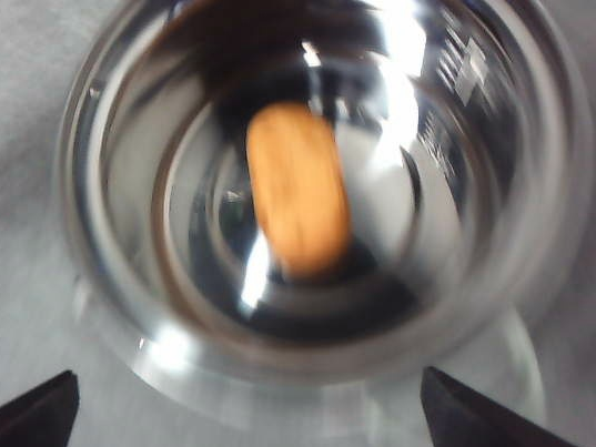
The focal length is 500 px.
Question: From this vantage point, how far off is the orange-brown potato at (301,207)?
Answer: Estimated at 25.8 centimetres.

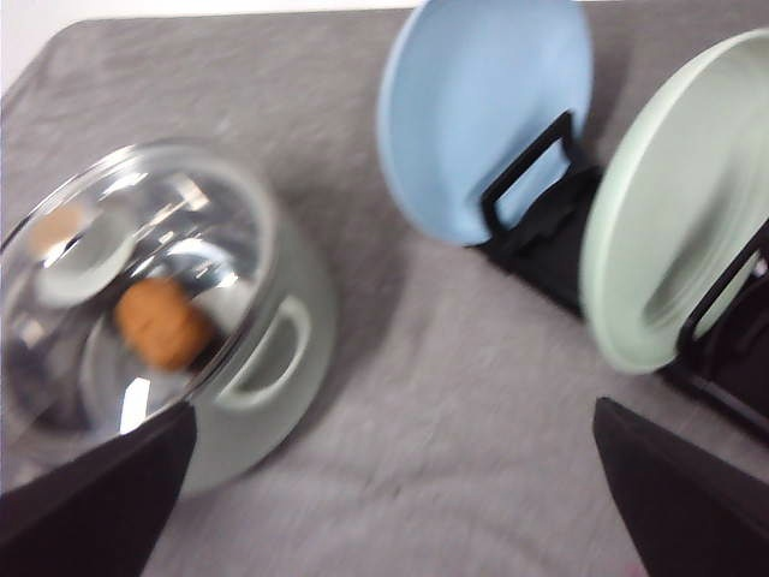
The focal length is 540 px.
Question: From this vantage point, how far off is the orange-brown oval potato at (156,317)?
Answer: Estimated at 40.5 centimetres.

